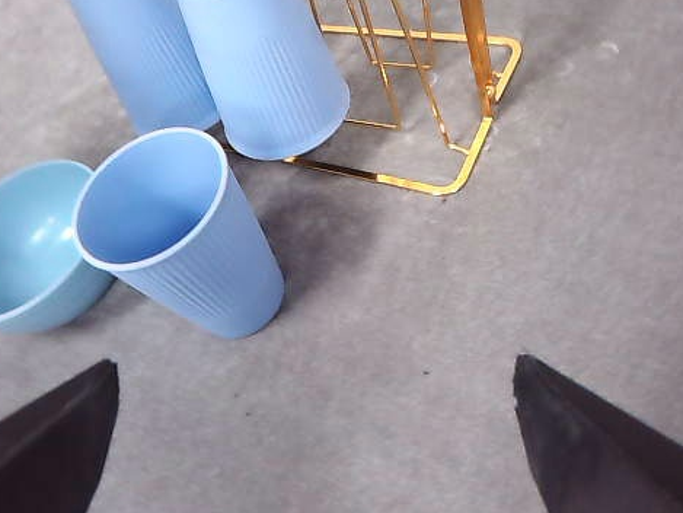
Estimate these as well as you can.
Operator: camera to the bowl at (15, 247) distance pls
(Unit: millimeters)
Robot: Somewhere near 432 millimeters.
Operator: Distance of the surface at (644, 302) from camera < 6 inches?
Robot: No.
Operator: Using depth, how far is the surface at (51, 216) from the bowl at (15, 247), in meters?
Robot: My estimate is 0.030 meters.
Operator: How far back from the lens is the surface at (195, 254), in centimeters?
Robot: The camera is 29.1 centimeters from the surface at (195, 254).
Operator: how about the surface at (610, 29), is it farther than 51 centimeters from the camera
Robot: No.
